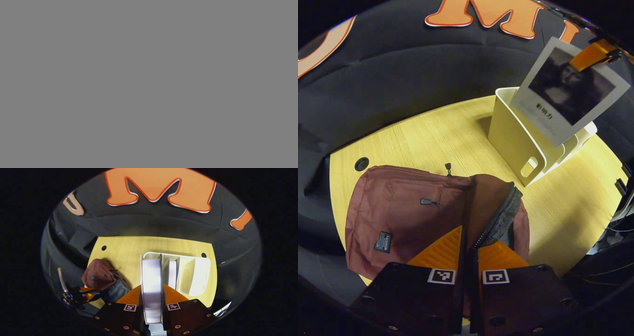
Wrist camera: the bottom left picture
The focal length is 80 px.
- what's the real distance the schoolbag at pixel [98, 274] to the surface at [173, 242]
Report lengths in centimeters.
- 59.4 centimeters.
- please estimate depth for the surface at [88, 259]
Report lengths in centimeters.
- 58.7 centimeters.
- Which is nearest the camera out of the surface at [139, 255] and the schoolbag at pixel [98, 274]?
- The schoolbag at pixel [98, 274].
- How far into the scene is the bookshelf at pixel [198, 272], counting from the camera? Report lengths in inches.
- 11.9 inches.
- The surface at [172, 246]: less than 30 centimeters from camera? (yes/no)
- No.
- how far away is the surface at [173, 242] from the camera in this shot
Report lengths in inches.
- 21.8 inches.
